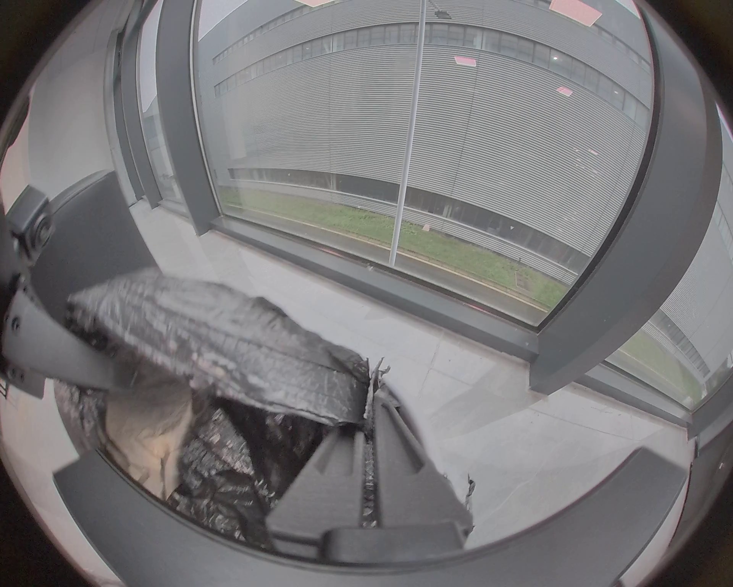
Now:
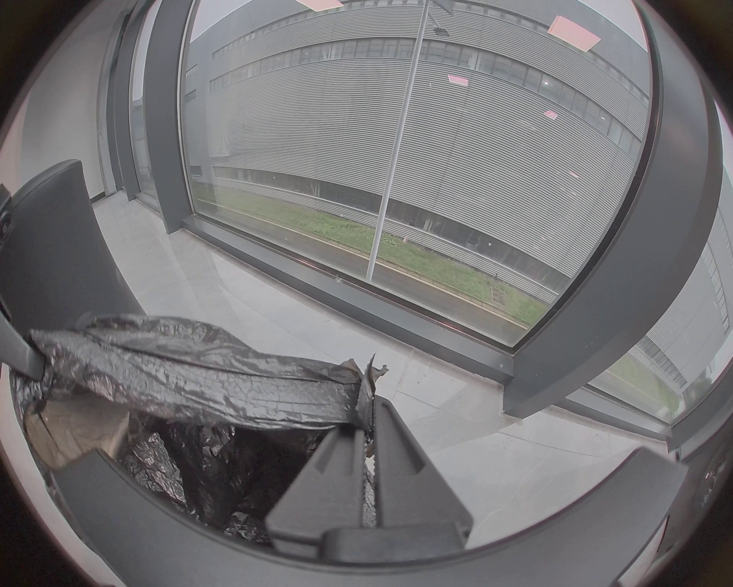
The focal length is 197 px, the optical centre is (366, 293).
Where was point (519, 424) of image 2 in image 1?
[545, 400]
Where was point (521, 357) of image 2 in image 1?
[545, 335]
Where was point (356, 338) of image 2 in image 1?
[390, 321]
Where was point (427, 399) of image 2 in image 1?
[458, 376]
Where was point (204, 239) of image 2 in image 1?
[235, 238]
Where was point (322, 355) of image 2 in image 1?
[359, 337]
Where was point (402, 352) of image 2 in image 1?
[433, 333]
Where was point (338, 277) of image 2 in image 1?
[369, 266]
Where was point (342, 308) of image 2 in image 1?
[375, 294]
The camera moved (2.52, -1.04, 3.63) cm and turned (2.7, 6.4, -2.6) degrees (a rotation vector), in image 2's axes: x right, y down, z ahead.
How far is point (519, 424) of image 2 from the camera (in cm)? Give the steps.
In image 1: (545, 400)
Lens distortion: too large to triangulate
Depth: about 34.4 cm
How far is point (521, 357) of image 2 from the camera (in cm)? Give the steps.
In image 1: (545, 335)
Lens distortion: too large to triangulate
Depth: about 39.5 cm
